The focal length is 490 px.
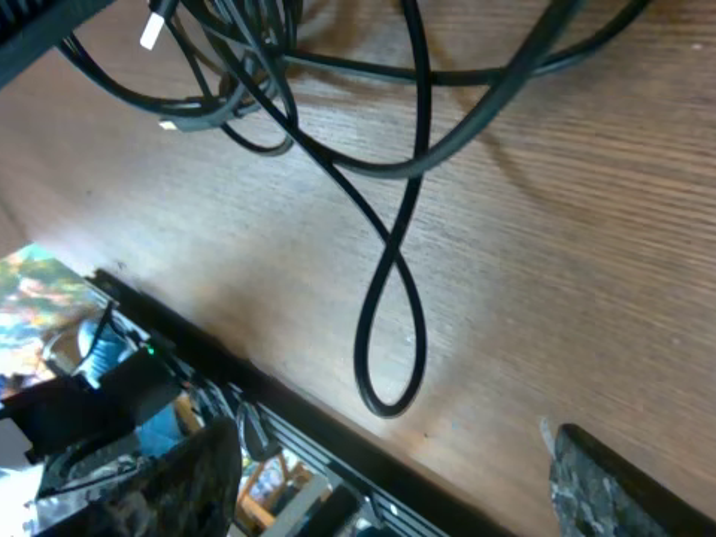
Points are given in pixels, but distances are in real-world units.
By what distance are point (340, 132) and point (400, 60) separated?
0.043 meters

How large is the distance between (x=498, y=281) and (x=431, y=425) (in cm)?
12.9

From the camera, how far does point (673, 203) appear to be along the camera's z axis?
11.5cm

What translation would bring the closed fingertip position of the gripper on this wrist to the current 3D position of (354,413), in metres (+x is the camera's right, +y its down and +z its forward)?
(-0.010, 0.066, 0.242)

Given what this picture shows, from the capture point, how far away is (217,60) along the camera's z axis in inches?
8.44

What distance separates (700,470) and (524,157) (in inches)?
4.89

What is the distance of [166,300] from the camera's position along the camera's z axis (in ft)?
1.639

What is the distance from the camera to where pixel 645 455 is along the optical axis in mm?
169

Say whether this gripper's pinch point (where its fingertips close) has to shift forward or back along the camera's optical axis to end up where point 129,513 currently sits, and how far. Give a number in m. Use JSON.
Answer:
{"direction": "back", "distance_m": 0.033}

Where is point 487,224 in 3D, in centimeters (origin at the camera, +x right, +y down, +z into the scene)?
(4.4, -1.5, 16.1)

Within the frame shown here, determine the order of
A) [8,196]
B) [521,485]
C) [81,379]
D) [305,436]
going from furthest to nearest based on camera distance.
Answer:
[8,196] > [81,379] > [305,436] > [521,485]

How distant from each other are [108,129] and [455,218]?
0.279m

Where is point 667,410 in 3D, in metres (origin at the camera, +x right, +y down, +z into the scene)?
(0.103, 0.047, 0.151)

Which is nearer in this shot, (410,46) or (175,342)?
(410,46)

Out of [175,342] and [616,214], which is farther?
[175,342]

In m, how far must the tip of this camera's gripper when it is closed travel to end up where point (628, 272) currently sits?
0.087

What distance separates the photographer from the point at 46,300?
2.510 meters

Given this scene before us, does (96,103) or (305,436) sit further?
(305,436)

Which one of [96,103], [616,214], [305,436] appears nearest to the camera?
[616,214]

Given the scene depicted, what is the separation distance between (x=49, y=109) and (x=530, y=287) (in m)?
0.409

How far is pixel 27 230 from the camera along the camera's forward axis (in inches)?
32.91

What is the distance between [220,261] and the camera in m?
0.344

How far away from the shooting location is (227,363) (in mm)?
452

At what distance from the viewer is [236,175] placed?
0.259 m

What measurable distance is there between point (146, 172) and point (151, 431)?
0.853 feet

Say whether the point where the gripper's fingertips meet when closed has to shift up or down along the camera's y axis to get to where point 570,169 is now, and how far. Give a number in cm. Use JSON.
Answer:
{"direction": "up", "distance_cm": 6.2}

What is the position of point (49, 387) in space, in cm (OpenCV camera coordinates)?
(-26.9, 10.4, 44.7)
